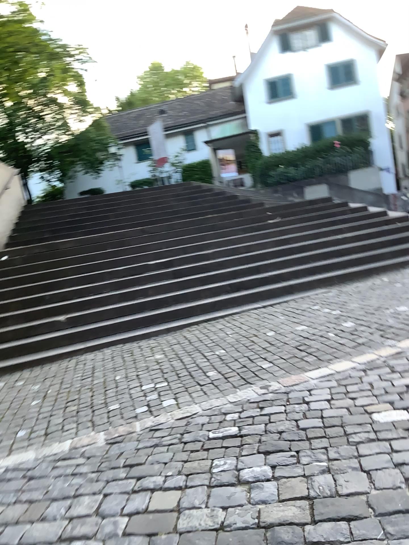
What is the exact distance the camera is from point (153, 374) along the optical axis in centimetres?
418

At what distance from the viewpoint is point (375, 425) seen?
253cm

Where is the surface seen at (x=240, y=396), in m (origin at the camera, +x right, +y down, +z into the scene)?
(0.28, 0.96, 3.36)

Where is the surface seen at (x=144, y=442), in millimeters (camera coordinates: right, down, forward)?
(-376, 1130, 2910)

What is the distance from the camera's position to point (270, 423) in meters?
2.82

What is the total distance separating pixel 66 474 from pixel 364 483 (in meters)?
1.70

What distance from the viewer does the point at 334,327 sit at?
455 centimetres

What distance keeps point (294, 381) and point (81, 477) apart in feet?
5.42

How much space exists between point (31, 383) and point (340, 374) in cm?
304

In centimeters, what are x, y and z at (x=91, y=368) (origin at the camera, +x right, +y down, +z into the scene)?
(-116, 105, 470)

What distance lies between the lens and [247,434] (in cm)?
275

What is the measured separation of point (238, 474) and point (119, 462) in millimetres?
801

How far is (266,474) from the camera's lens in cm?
227

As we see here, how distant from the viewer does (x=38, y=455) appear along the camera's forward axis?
3.04 metres

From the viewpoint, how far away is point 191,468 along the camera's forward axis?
2480 mm

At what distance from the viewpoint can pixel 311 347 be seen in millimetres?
4145
